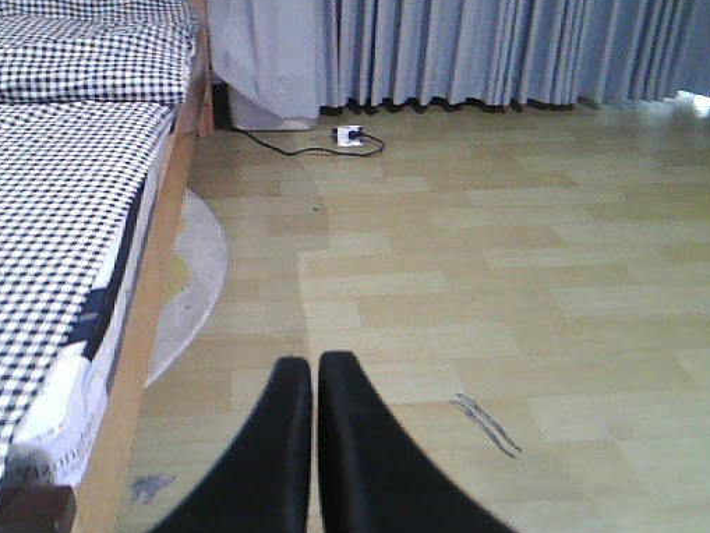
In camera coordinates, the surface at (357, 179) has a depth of 232 cm.
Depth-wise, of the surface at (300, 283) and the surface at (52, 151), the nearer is the surface at (52, 151).
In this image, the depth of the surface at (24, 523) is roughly 71 cm.
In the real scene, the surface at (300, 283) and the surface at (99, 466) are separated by 91 cm, point to point.
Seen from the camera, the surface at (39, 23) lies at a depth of 162 cm.
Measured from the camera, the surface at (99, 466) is 91 cm away.
